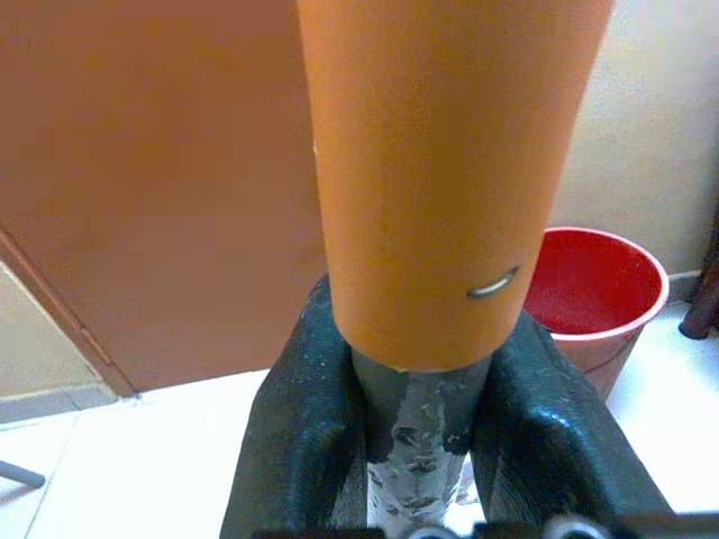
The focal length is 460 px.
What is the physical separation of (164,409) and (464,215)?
3.659 ft

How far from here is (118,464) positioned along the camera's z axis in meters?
0.926

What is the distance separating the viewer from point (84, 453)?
95.4 cm

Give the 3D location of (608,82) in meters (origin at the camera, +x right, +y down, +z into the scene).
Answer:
(0.366, -0.283, 0.690)

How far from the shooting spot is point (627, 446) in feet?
0.189

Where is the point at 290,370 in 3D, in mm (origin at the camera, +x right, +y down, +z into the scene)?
(-11, 14, 64)

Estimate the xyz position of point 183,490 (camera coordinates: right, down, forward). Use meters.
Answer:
(-0.348, 0.421, 0.867)

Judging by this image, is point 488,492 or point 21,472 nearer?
point 488,492

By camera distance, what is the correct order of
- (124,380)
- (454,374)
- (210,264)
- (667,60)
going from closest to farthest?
(454,374), (667,60), (210,264), (124,380)

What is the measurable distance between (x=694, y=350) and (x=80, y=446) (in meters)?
1.326

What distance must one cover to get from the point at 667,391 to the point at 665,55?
2.053 feet

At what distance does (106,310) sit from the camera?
895 mm

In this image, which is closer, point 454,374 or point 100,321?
point 454,374

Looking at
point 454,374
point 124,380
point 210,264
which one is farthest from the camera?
point 124,380

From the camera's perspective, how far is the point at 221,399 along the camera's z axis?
3.342 feet

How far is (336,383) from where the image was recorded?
0.063 metres

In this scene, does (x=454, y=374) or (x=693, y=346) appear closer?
(x=454, y=374)

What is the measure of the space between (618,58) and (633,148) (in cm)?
16.7

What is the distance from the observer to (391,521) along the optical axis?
9.1cm

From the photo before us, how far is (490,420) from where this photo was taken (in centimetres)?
6.7

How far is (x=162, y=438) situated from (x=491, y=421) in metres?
1.054

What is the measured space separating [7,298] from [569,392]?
107.1cm

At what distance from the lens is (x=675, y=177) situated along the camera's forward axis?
0.819 metres
